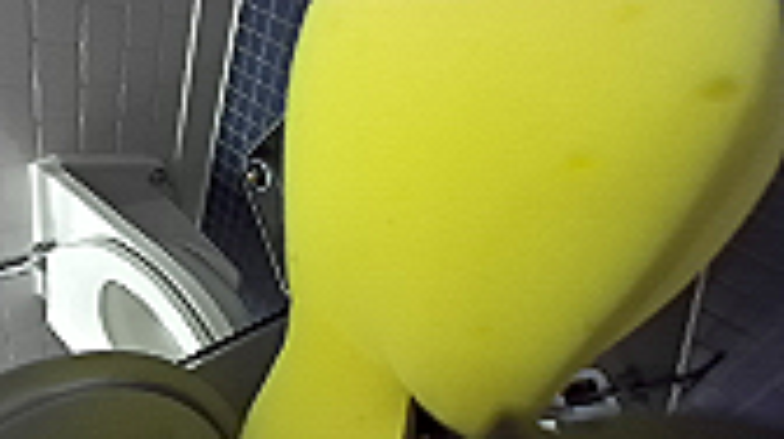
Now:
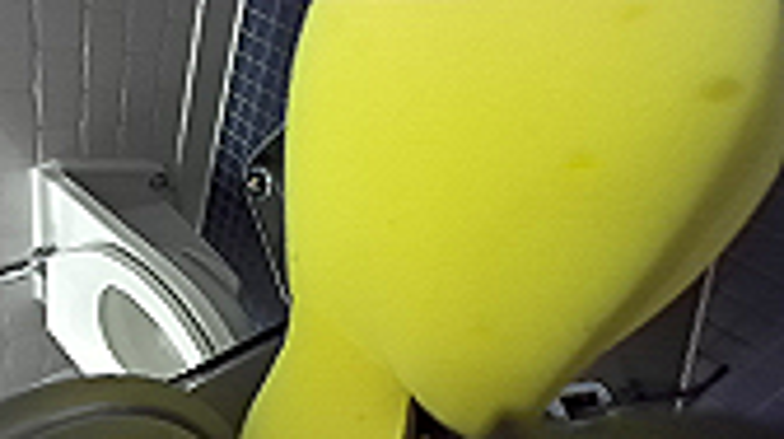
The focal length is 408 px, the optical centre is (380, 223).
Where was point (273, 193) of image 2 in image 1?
[272, 187]
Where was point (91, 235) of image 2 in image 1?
[91, 231]
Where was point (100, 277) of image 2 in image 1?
[101, 273]
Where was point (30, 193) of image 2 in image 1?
[29, 189]
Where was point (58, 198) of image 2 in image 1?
[58, 193]
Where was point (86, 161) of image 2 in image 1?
[85, 156]
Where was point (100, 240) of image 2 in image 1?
[101, 235]
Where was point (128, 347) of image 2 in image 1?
[128, 340]
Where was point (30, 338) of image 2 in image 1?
[30, 333]
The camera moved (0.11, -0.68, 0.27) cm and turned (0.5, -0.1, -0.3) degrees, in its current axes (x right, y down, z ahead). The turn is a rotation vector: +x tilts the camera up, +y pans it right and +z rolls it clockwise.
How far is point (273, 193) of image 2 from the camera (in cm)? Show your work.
Match in image 1: (272, 187)
Lens distortion: small
Corrected for the turn = (272, 187) rotated by (-0.5, 0.1, 0.3) degrees = (273, 190)
Parallax in y = 190 − 193 = -3 px, too small to triangulate
Estimated depth ≈ 67.5 cm
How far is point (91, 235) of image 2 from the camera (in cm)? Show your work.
Match in image 1: (91, 231)
Lens distortion: small
Corrected for the turn = (91, 231) rotated by (-0.5, 0.1, 0.3) degrees = (92, 233)
Parallax in y = 233 − 235 = -2 px, too small to triangulate
Estimated depth ≈ 80.0 cm
